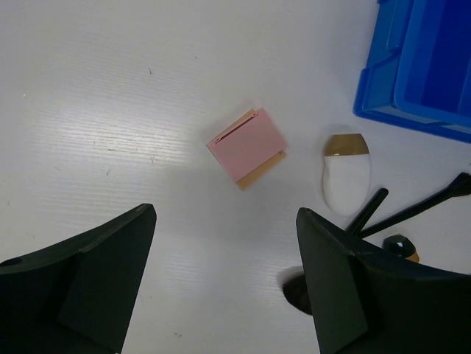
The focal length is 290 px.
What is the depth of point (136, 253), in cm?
12.4
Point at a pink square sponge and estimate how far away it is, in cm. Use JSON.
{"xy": [246, 144], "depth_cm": 31.5}
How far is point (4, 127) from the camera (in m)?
0.302
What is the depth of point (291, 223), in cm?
35.4
